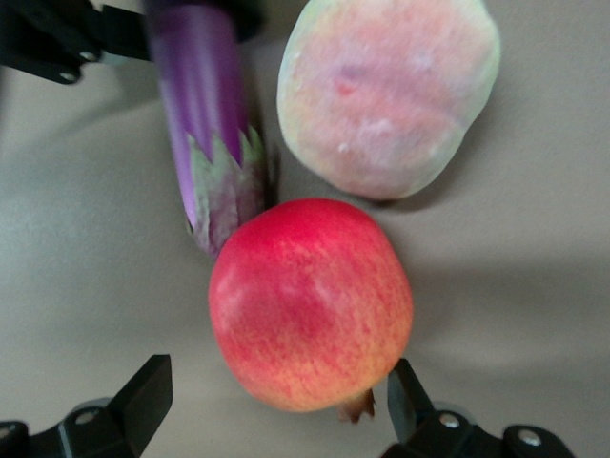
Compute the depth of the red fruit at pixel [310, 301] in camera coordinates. 12cm
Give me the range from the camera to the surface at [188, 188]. 16cm
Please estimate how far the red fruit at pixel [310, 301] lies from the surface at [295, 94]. 6cm
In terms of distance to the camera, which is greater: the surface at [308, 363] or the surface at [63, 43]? the surface at [63, 43]
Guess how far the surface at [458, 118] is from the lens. 11cm
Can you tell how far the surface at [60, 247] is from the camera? 23cm
